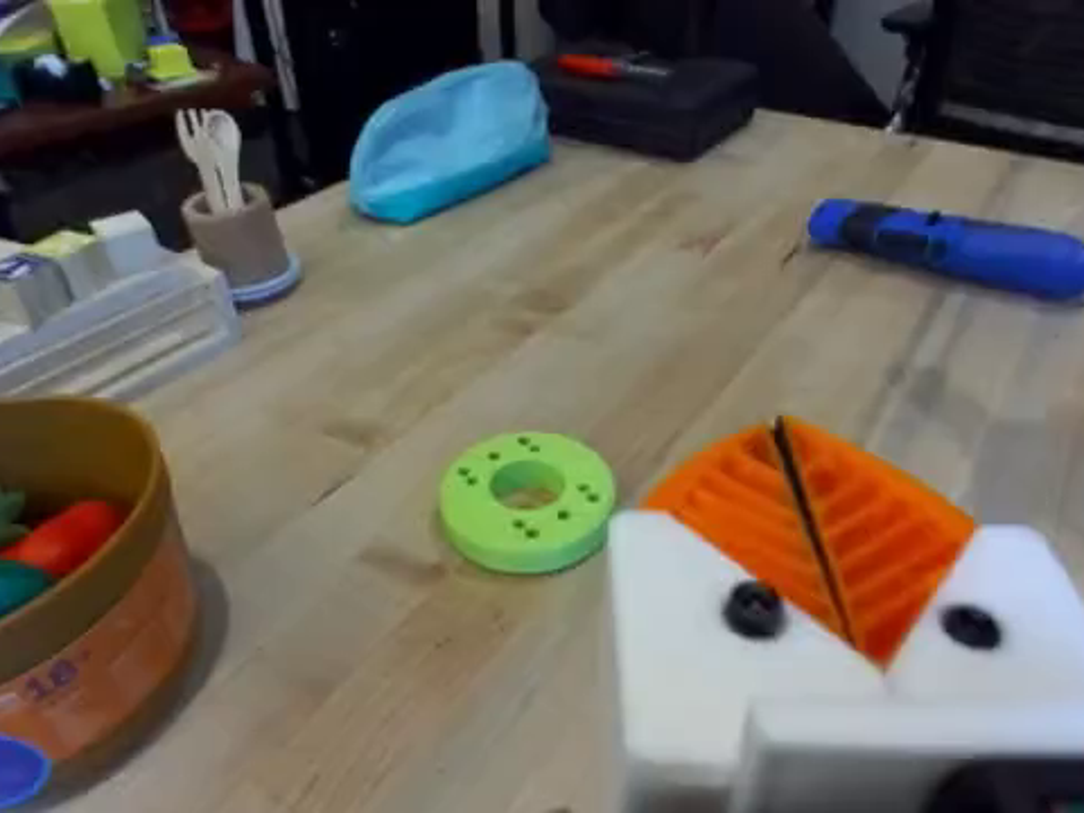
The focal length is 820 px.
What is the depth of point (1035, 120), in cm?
156.7
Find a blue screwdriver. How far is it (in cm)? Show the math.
Position in the image: (1039, 263)
Opposite edges: (964, 278), (977, 223)
Span in pixels = √((977 − 964)² + (278 − 223)²) = 57 px
Real span ≈ 4.0 cm
Depth = focal length × real span / span in pixels = 820 × 4.0 / 57 = 57.5 cm
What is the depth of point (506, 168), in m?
0.766
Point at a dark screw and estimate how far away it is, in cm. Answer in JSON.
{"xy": [753, 613], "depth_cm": 11.2}
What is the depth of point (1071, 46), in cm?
147.7
